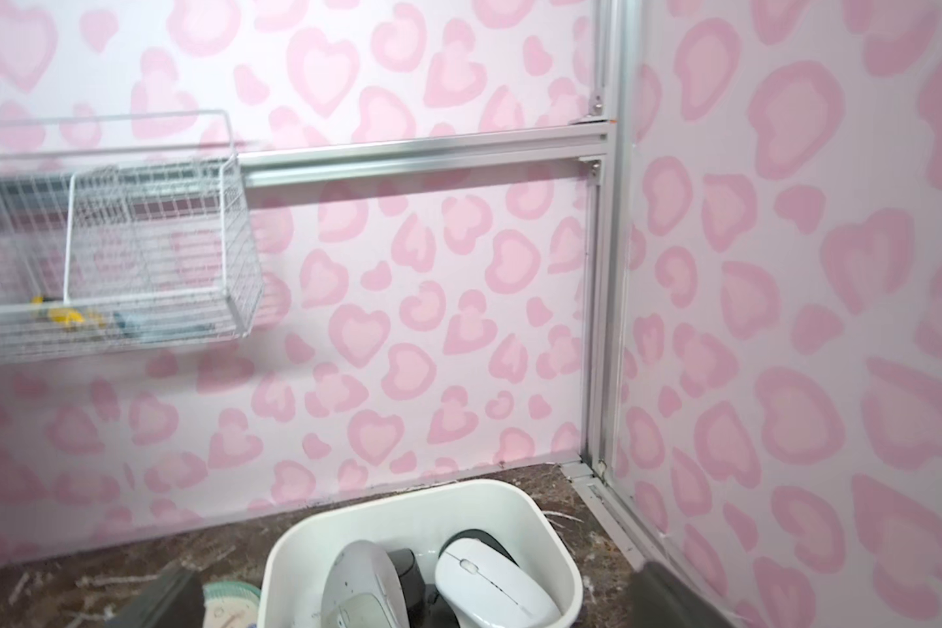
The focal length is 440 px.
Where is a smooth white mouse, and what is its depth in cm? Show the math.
Position in the image: (485, 585)
Edges: (472, 621), (514, 565)
Apparent size = sqrt((514 - 472)^2 + (621 - 565)^2) = 70 px
Actual size ≈ 5.5 cm
Depth = focal length * actual size / apparent size = 440 * 5.5 / 70 = 34.6 cm
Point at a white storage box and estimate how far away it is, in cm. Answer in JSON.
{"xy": [415, 520], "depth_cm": 44.3}
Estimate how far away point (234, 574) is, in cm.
46.2
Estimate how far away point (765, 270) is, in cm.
35.3
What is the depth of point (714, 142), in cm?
38.3
